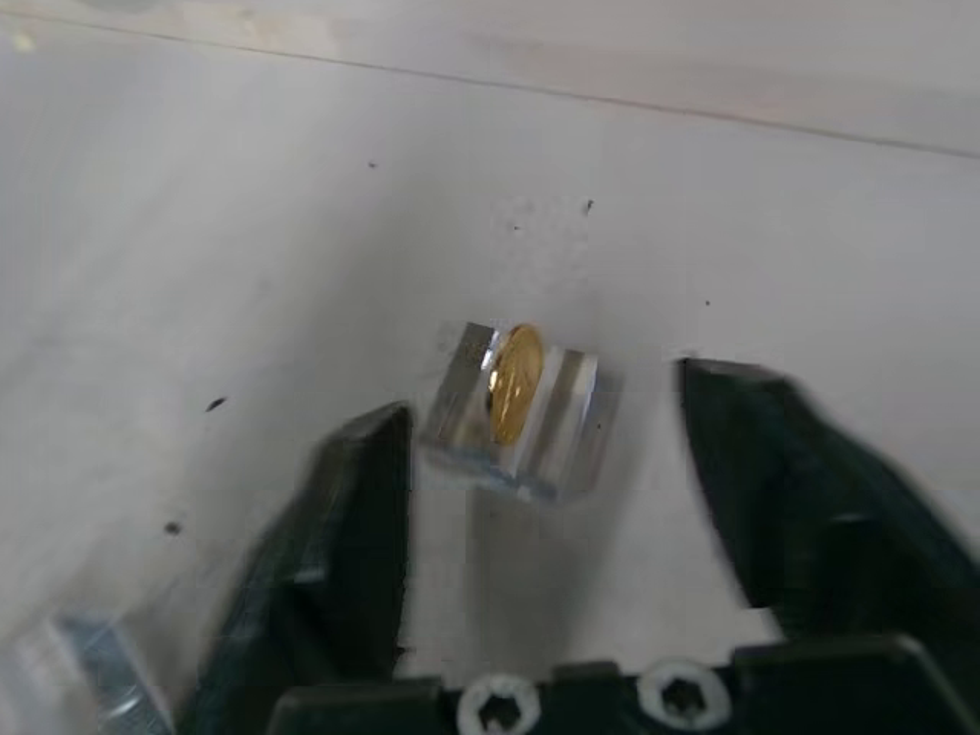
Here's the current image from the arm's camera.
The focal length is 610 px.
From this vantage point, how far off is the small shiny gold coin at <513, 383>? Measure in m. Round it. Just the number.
0.12
